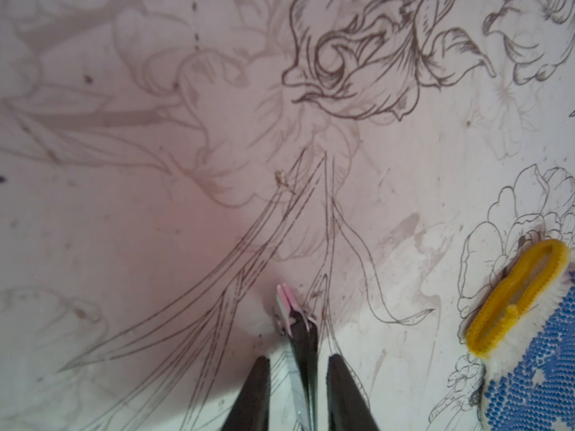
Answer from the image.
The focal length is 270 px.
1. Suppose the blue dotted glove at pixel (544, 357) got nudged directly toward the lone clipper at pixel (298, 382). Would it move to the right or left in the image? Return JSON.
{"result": "left"}
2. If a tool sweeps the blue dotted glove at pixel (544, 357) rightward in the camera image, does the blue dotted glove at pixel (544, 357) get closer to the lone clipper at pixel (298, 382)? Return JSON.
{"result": "no"}
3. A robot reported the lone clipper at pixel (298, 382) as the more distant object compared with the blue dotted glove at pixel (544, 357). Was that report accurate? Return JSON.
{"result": "no"}
